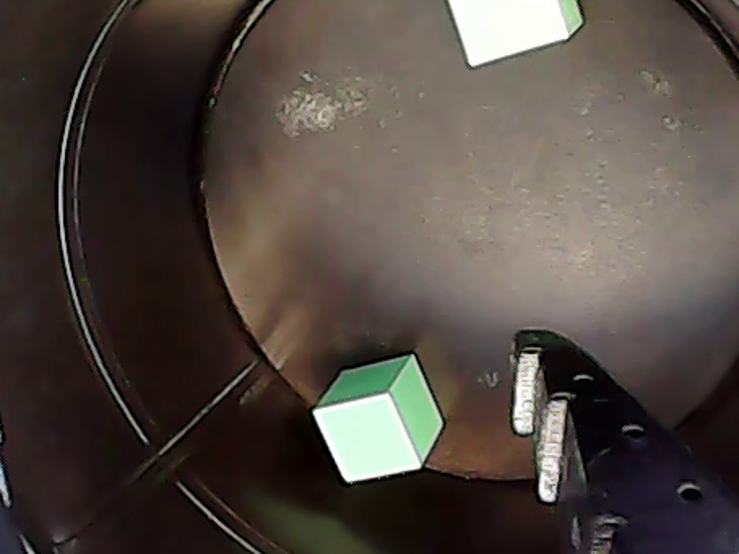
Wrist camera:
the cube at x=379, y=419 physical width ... 34 mm
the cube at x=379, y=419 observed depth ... 243 mm
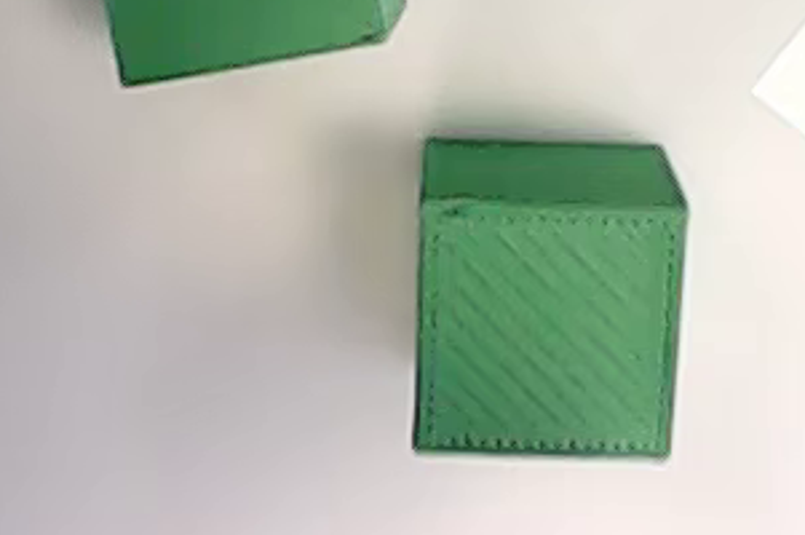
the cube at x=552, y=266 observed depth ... 121 mm
